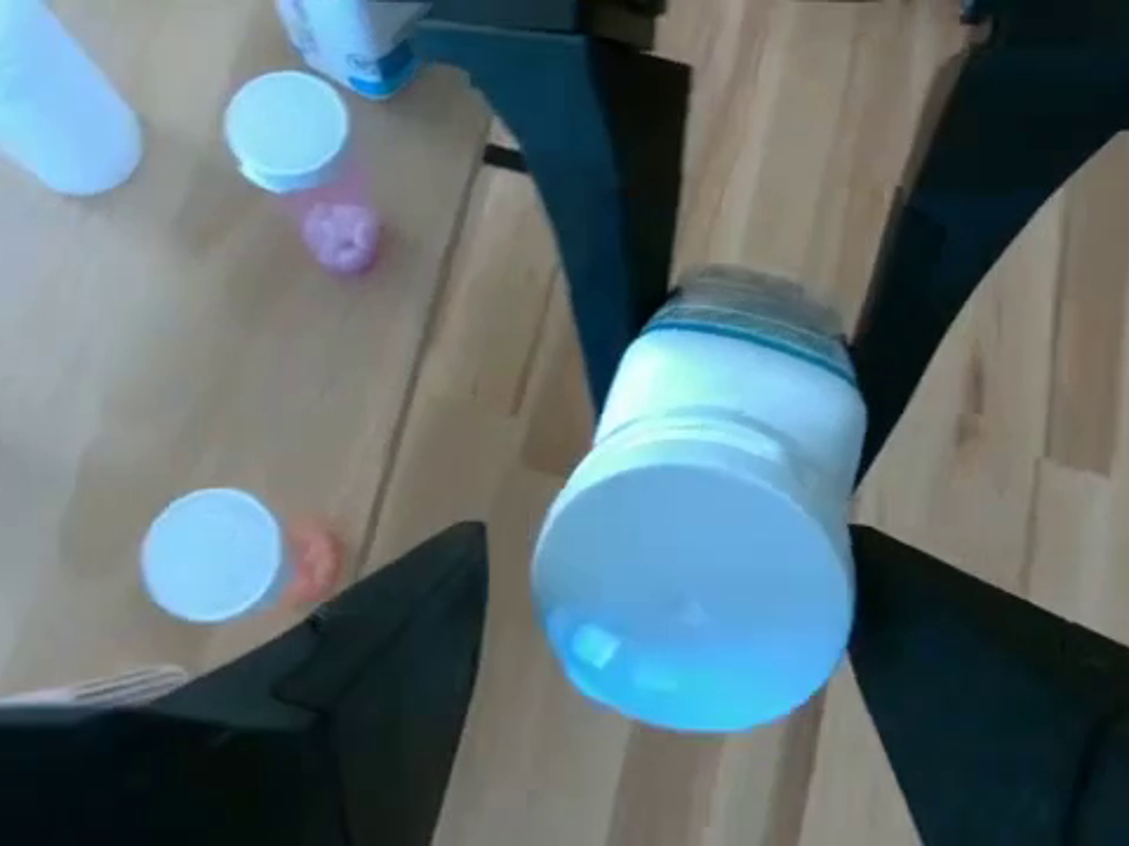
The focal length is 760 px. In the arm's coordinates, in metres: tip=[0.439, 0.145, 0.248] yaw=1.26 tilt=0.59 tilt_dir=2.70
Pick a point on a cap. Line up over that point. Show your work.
Cap: at (697, 576)
Spot straight below the gripper: (677, 562)
Error right in the image ≈ -0.002 m
Error up in the image ≈ -0.003 m
Image right, in the arm's axes = (cos(yaw), sin(yaw)) = (cos(1.26), sin(1.26)) = (0.306, 0.952)
Image up, in the arm's axes = (-sin(yaw), cos(yaw)) = (-0.952, 0.306)
Move = error right × image right + error up × image up = -0.002 × (0.306, 0.952) + (-0.003) × (-0.952, 0.306) = (0.002, -0.003) m
New position = tip + move = (0.439, 0.145) + (0.002, -0.003) = (0.441, 0.142) m
Length of the move = √(0.002² + (-0.003)²) = 0.004 m
Lined up already (within 0.02 m)? 0.004 < 0.02, so yes
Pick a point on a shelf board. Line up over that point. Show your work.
Shelf board: at (88, 400)
Spot straight below the gripper: (677, 562)
Error right in the image ≈ -0.147 m
Error up in the image ≈ 0.051 m
Image right, in the arm's axes = (cos(yaw), sin(yaw)) = (cos(1.26), sin(1.26)) = (0.306, 0.952)
Image up, in the arm's axes = (-sin(yaw), cos(yaw)) = (-0.952, 0.306)
Move = error right × image right + error up × image up = -0.147 × (0.306, 0.952) + 0.051 × (-0.952, 0.306) = (-0.094, -0.124) m
New position = tip + move = (0.439, 0.145) + (-0.094, -0.124) = (0.345, 0.021) m
Length of the move = √((-0.094)² + (-0.124)²) = 0.156 m
Lined up already (within 0.02 m)? 0.156 ≥ 0.02, so no
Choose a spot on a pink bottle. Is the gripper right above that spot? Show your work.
Pink bottle: at (299, 151)
Spot straight below the gripper: (677, 562)
Error right in the image ≈ -0.075 m
Error up in the image ≈ 0.093 m
Image right, in the arm's axes = (cos(yaw), sin(yaw)) = (cos(1.26), sin(1.26)) = (0.306, 0.952)
Image up, in the arm's axes = (-sin(yaw), cos(yaw)) = (-0.952, 0.306)
Move = error right × image right + error up × image up = -0.075 × (0.306, 0.952) + 0.093 × (-0.952, 0.306) = (-0.111, -0.043) m
New position = tip + move = (0.439, 0.145) + (-0.111, -0.043) = (0.328, 0.102) m
Length of the move = √((-0.111)² + (-0.043)²) = 0.119 m
Lined up (within 0.02 m)? 0.119 ≥ 0.02, so no
